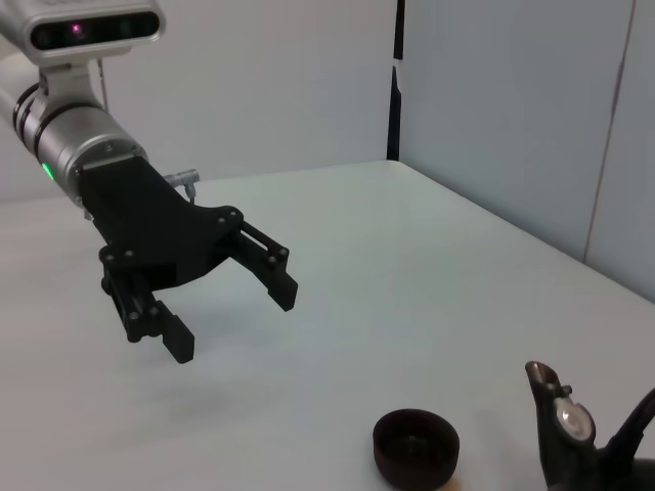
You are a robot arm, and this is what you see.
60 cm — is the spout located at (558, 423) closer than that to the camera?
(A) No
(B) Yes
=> B
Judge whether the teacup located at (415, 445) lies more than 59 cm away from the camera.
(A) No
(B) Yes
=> A
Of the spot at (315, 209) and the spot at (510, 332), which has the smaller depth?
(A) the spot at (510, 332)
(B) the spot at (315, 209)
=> A
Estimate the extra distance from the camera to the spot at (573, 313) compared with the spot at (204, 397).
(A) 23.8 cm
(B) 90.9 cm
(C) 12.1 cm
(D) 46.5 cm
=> C
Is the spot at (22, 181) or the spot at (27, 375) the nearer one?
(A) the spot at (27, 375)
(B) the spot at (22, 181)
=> A
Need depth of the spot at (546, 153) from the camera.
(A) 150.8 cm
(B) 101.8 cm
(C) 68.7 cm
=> C
